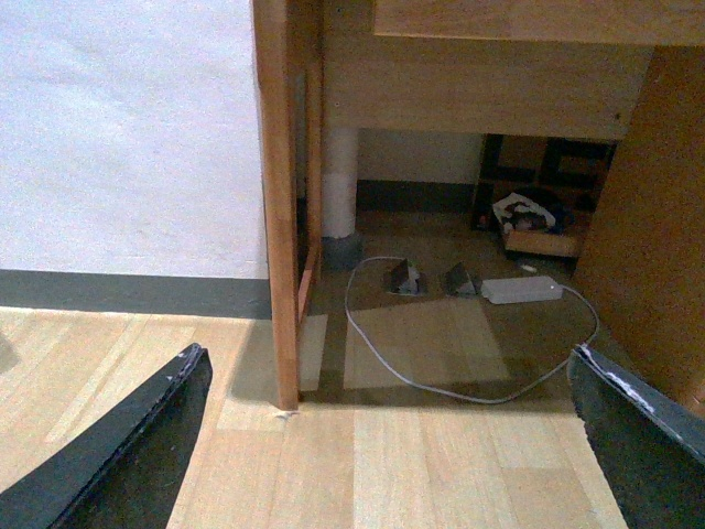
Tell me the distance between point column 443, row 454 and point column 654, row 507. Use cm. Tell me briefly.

About 68.7 cm apart.

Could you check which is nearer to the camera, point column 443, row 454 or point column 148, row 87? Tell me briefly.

point column 443, row 454

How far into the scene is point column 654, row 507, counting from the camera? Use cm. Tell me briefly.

About 7.7 cm.

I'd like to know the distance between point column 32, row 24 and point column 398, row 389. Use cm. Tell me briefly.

That's roughly 91.9 cm.

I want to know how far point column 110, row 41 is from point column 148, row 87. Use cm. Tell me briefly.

It comes to 9.1 cm.

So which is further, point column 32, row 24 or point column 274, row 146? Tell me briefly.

Farther: point column 32, row 24

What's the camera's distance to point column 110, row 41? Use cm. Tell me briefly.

The depth is 77.6 cm.

